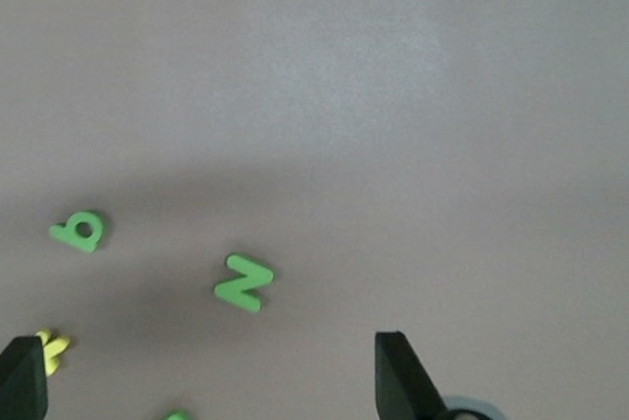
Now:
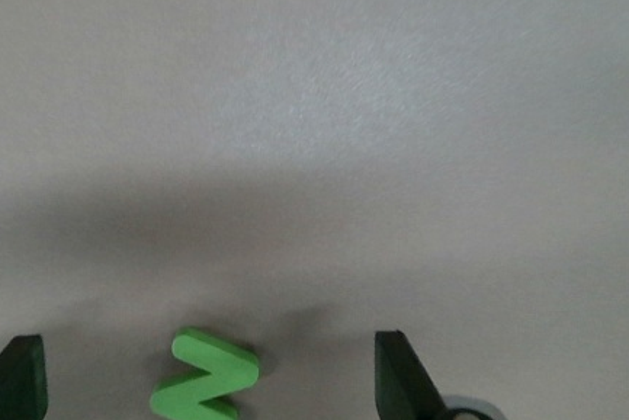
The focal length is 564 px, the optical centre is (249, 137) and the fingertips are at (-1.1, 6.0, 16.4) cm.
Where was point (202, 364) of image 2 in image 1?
[243, 270]
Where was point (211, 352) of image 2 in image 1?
[248, 264]
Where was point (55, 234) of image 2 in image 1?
[159, 198]
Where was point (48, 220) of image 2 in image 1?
[157, 192]
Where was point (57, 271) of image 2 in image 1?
[162, 219]
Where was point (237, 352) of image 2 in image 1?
[261, 268]
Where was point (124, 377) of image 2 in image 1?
[200, 277]
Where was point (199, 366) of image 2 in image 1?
[241, 272]
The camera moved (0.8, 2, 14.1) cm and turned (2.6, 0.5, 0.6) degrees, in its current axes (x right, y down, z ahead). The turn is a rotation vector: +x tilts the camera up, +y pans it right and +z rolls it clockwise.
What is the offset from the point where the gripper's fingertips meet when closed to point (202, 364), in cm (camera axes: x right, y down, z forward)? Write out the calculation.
Same point in image 1: (243, 270)
Lens distortion: small
Corrected for the turn = (243, 270) rotated by (-2.6, -0.5, -0.6) degrees = (240, 297)
Parallax in y = 297 - 364 = -67 px
Pixels from centre = 297 - 137 = 160 px
Depth = (focal length · move down - pixels from centre · move ahead) / parallax = (564 · 2 - 160 · 14.1) / (-67) = (1128 - 2256) / (-67) = -1128 / (-67) = 16.8 cm
Right of the camera = (x - centre x) · depth / focal length = (202 - 249) · 16.8 / 564 = -1.4 cm
Down from the camera = (y - centre y) · depth / focal length = (364 - 137) · 16.8 / 564 = 6.8 cm
Offset = (right, down, depth) - fingertips = (-1.4, 6.8, 16.8) - (-1.1, 6.0, 16.4) = (-0.3, 0.8, 0.4) cm
Would closing now pinch that exact spot? yes
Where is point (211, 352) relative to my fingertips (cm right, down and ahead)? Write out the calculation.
Same point in image 1: (248, 264)
Lens distortion: small
Corrected for the turn = (248, 264) rotated by (-2.6, -0.5, -0.6) degrees = (245, 291)
Parallax in y = 291 - 352 = -61 px
Pixels from centre = 291 - 137 = 154 px
Depth = (focal length · move down - pixels from centre · move ahead) / parallax = (564 · 2 - 154 · 14.1) / (-61) = (1128 - 2171.4) / (-61) = -1043.4 / (-61) = 17.1 cm
Right of the camera = (x - centre x) · depth / focal length = (211 - 249) · 17.1 / 564 = -1.2 cm
Down from the camera = (y - centre y) · depth / focal length = (352 - 137) · 17.1 / 564 = 6.5 cm
Offset = (right, down, depth) - fingertips = (-1.2, 6.5, 17.1) - (-1.1, 6.0, 16.4) = (-0.1, 0.5, 0.7) cm
Would closing now pinch that exact spot? maybe
